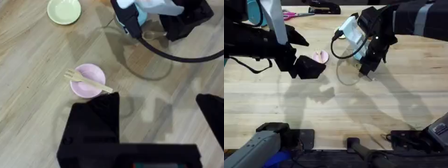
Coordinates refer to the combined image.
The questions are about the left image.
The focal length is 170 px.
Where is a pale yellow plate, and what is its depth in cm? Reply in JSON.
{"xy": [64, 10], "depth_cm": 41.5}
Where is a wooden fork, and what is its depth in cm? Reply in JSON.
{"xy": [86, 81], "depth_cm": 38.0}
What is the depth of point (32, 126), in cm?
36.8
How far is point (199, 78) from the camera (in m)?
0.418
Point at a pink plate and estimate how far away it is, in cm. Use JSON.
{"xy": [80, 87], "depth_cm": 38.7}
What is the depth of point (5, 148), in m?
0.356
